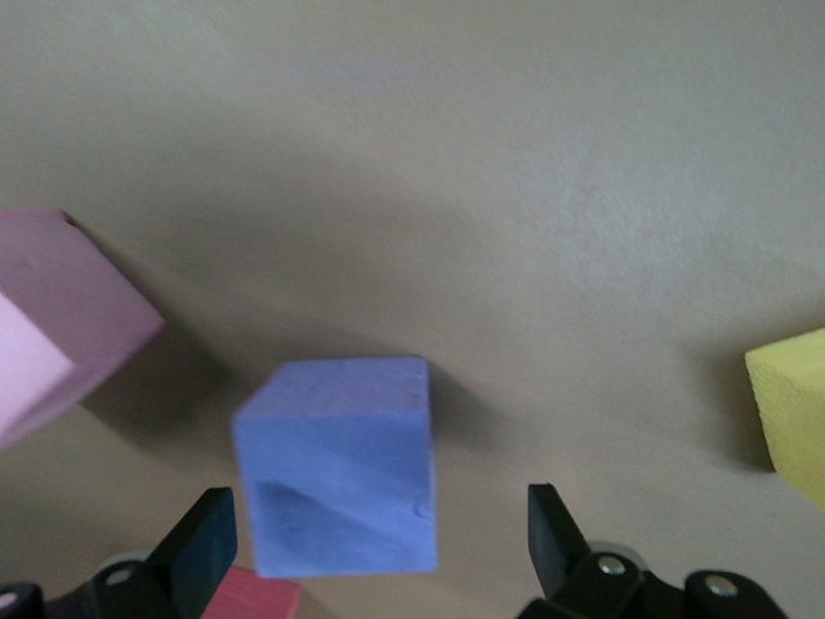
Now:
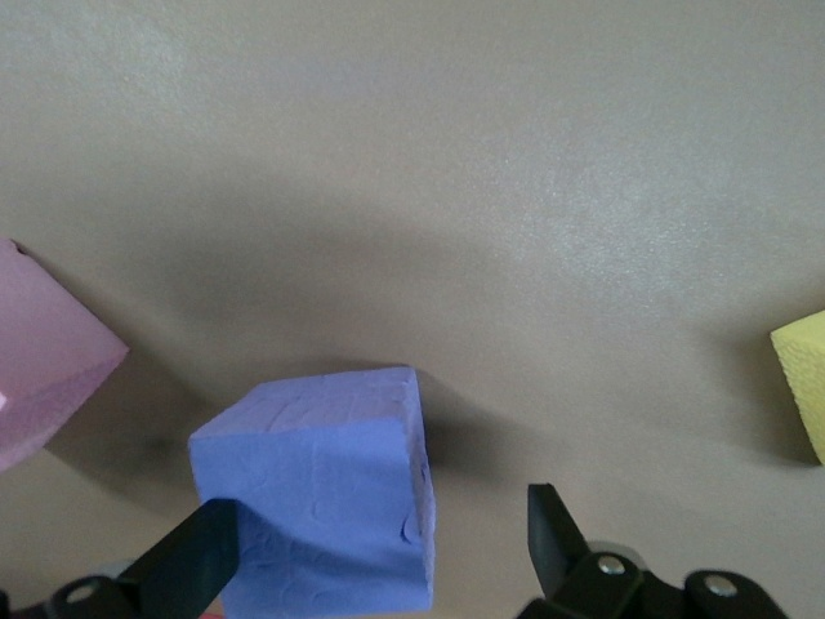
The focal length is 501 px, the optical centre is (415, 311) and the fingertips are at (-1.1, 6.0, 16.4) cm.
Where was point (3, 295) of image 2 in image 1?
[59, 266]
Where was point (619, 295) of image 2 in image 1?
[615, 309]
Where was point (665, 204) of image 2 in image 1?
[665, 231]
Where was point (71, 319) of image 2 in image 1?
[116, 290]
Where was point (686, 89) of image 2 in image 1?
[694, 129]
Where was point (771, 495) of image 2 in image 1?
[729, 495]
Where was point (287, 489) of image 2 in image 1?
[319, 467]
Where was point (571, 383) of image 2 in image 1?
[565, 383]
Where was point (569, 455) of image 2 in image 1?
[556, 446]
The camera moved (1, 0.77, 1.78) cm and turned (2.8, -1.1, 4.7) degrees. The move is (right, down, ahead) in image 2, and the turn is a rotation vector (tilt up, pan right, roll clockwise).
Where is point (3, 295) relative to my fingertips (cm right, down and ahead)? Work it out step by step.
Same point in image 1: (59, 266)
Lens distortion: small
Without the rotation = (59, 266) rotated by (-2.8, 1.1, -4.7) degrees = (72, 319)
Disparity in x = 72 − 3 = 69 px
Pixels from centre = 72 − 415 = -343 px
Depth = (focal length × move right − pixels from centre × move ahead) ÷ disparity = (501 × 1 − (-343) × 1.78) ÷ 69 = (501 − (-610.54)) ÷ 69 = 1111.54 ÷ 69 = 16.1 cm
Right of the camera ≈ -13.4 cm
Down from the camera ≈ -0.5 cm
From the fingertips = (right, down, depth) − fingertips = (-13.4, -0.5, 16.1) − (-1.1, 6.0, 16.4) = (-12.3, -6.5, -0.3) cm
Would closing now pinch that exact spot? no
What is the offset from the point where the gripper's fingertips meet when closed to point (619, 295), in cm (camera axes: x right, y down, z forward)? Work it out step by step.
Same point in image 1: (615, 309)
Lens distortion: small
Without the rotation = (615, 309) rotated by (-2.8, 1.1, -4.7) degrees = (626, 317)
Disparity in y = 317 − 295 = 22 px
Pixels from centre = 317 − 311 = 6 px
Depth = (focal length × move down − pixels from centre × move ahead) ÷ disparity = (501 × 0.77 − 6 × 1.78) ÷ 22 = (385.77 − 10.68) ÷ 22 = 375.09 ÷ 22 = 17.0 cm
Right of the camera = (x − centre x) × depth ÷ focal length = (619 − 415) × 17.0 ÷ 501 = 6.9 cm
Down from the camera = (y − centre y) × depth ÷ focal length = (295 − 311) × 17.0 ÷ 501 = -0.5 cm
From the fingertips = (right, down, depth) − fingertips = (6.9, -0.5, 17.0) − (-1.1, 6.0, 16.4) = (8.0, -6.5, 0.6) cm
Would closing now pinch that exact spot? no
